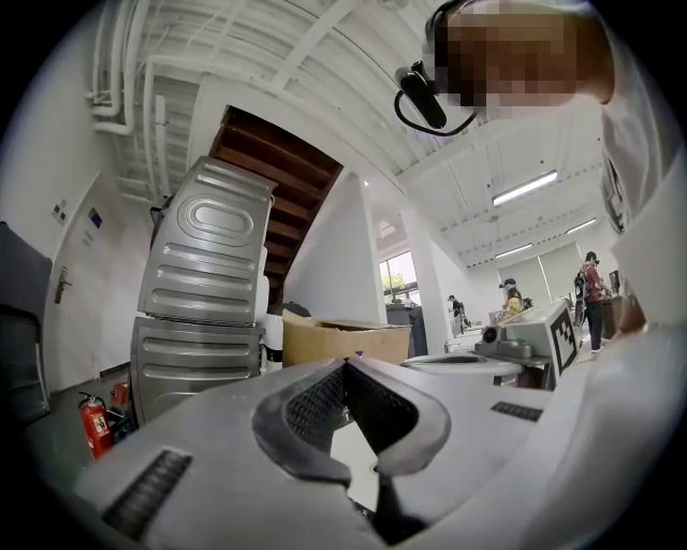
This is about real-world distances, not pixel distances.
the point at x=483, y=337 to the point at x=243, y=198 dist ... 102 cm.
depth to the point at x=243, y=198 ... 73 cm.
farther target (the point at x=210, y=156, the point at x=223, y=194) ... The point at x=210, y=156.
